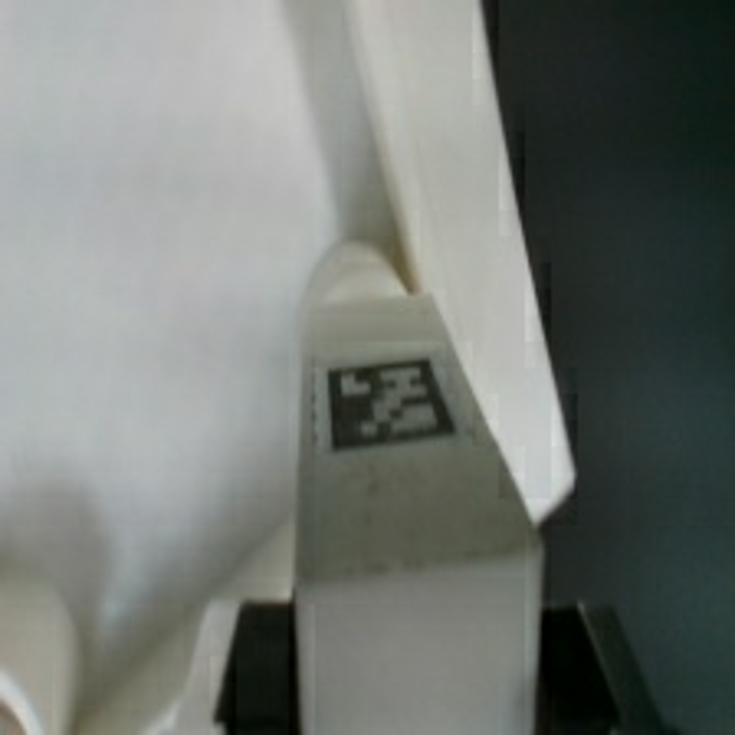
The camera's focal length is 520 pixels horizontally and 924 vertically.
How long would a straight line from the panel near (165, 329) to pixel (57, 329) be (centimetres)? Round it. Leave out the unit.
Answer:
3
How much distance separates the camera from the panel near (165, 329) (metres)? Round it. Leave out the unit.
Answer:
0.15
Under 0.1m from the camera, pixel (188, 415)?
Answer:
no
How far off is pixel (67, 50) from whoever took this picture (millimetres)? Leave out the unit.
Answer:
134
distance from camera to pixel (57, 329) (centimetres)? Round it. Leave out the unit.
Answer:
14
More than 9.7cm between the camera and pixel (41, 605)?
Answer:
yes
